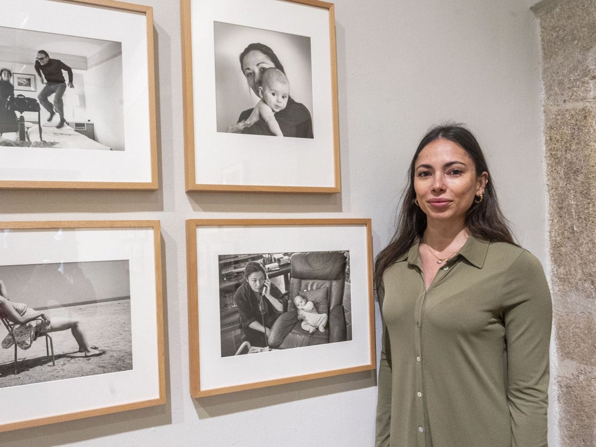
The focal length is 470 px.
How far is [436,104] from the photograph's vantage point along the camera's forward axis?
137 centimetres

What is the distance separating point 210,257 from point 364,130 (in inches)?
21.4

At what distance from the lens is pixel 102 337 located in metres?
0.96

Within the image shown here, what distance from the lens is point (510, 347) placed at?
105cm

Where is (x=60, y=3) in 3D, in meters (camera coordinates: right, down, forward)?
(-0.48, -0.45, 0.95)

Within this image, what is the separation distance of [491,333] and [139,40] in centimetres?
101

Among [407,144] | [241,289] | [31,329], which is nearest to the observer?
[31,329]

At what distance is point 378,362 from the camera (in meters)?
1.29

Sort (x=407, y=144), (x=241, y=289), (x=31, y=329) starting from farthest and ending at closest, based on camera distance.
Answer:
(x=407, y=144) > (x=241, y=289) > (x=31, y=329)

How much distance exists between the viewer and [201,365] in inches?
41.6

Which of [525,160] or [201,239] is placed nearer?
[201,239]

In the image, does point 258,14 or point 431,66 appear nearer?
point 258,14

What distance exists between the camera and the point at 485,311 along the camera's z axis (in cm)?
103

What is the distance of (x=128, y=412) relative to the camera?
1008 mm

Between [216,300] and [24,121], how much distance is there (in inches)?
21.3

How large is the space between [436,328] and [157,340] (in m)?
0.62

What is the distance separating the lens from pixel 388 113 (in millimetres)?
1302

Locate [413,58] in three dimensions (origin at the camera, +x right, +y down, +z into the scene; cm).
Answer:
(33, -48, 134)

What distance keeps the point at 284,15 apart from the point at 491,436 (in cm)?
111

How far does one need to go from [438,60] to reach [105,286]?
1.10m

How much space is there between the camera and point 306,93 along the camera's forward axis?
1182 mm

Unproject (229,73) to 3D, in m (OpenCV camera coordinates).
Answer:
(-0.16, -0.35, 1.09)
